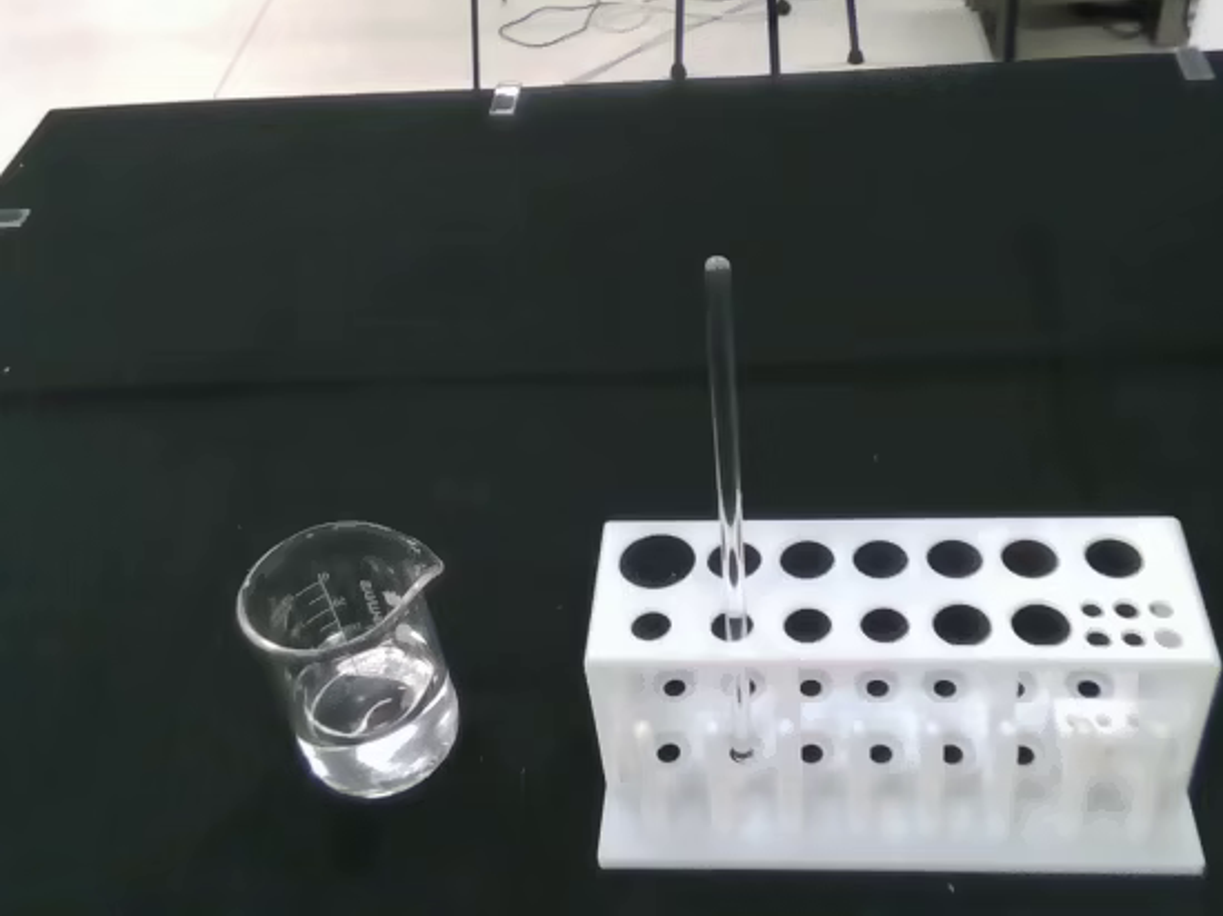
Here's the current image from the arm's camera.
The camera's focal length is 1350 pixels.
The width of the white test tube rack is 0.133 metres.
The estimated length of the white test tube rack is 0.225 metres.
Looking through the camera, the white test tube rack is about 0.502 metres away.
